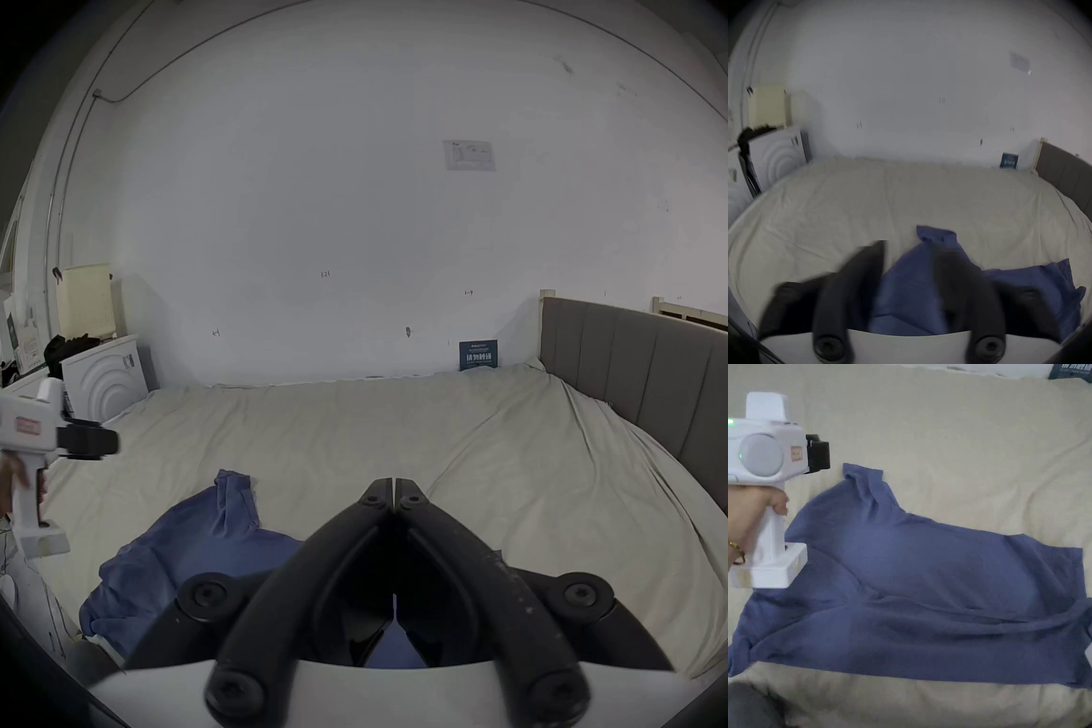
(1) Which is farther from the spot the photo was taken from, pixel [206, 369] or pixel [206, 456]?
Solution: pixel [206, 369]
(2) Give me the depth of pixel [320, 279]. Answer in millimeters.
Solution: about 1130 millimetres
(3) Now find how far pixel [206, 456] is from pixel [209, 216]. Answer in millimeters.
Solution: about 1176 millimetres
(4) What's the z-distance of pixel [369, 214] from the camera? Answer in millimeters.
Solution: about 1025 millimetres
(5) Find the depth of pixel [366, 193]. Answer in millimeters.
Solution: about 998 millimetres
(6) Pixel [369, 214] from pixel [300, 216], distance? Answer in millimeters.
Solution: about 308 millimetres
